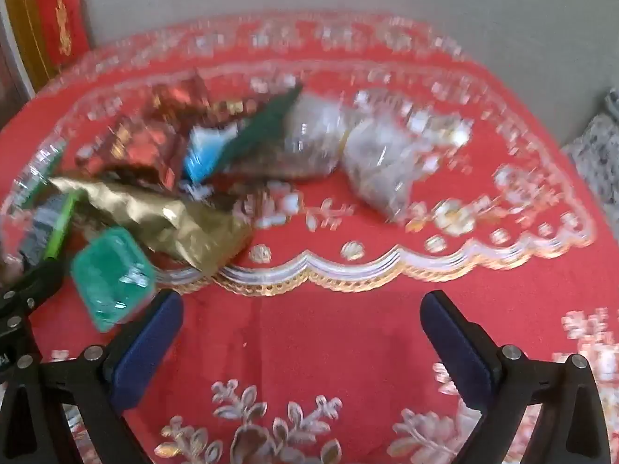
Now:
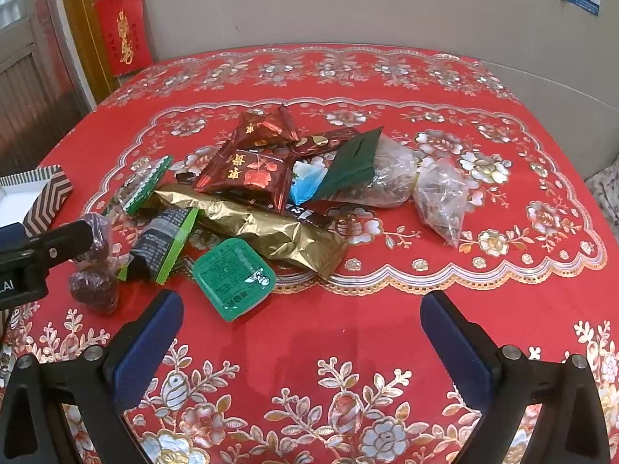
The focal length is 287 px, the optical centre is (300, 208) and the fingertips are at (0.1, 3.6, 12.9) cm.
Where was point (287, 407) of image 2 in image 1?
[180, 441]
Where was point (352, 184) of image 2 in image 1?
[253, 149]
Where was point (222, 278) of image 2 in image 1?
[98, 278]
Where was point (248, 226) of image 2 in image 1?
[128, 212]
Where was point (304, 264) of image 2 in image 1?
[184, 257]
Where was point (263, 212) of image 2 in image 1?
[149, 194]
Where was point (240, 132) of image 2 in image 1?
[147, 106]
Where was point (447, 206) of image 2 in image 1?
[386, 172]
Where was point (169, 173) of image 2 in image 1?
[69, 159]
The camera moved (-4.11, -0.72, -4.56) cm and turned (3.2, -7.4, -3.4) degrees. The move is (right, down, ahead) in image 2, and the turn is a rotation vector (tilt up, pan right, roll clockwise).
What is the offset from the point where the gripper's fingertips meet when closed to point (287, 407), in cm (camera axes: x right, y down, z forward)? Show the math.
Same point in image 1: (180, 441)
Lens distortion: too large to triangulate
Depth ≈ 13.4 cm
Right of the camera ≈ -0.7 cm
Down from the camera ≈ 11.2 cm
From the fingertips = (right, down, depth) − fingertips = (-0.7, 11.2, 13.4) − (0.1, 3.6, 12.9) = (-0.8, 7.6, 0.5) cm
Between the fingers? no
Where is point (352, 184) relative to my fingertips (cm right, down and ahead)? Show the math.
Same point in image 1: (253, 149)
Lens distortion: small
Corrected for the turn = (253, 149) rotated by (-3.2, 7.4, 3.4) degrees = (294, 165)
Parallax in x = 294 − 352 = -58 px
Pixels from centre = 294 − 300 = -6 px
Depth = (focal length × move right − pixels from centre × move ahead) / parallax = (287 × (-4.11) − (-6) × (-4.56)) / (-58) = (-1179.57 − 27.36) / (-58) = -1206.93 / (-58) = 20.8 cm
Right of the camera = (x − centre x) × depth / focal length = (352 − 300) × 20.8 / 287 = 3.8 cm
Down from the camera = (y − centre y) × depth / focal length = (184 − 208) × 20.8 / 287 = -1.7 cm
From the fingertips = (right, down, depth) − fingertips = (3.8, -1.7, 20.8) − (0.1, 3.6, 12.9) = (3.7, -5.3, 7.9) cm
Between the fingers? no
